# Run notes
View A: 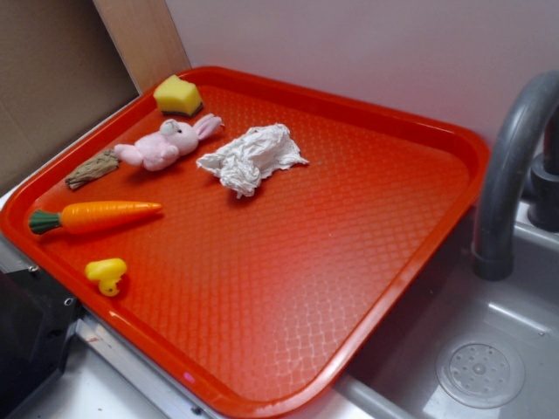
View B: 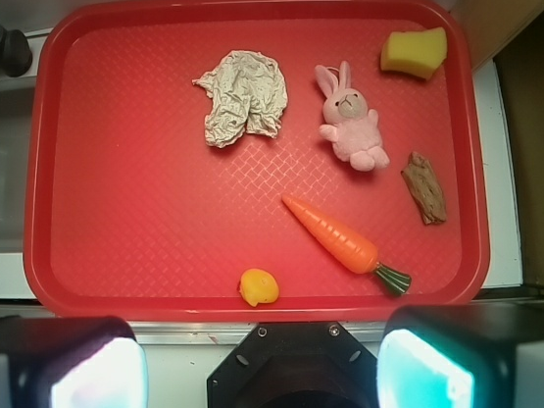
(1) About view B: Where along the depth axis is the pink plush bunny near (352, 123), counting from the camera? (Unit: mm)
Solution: 277
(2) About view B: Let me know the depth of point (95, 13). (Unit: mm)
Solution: 306
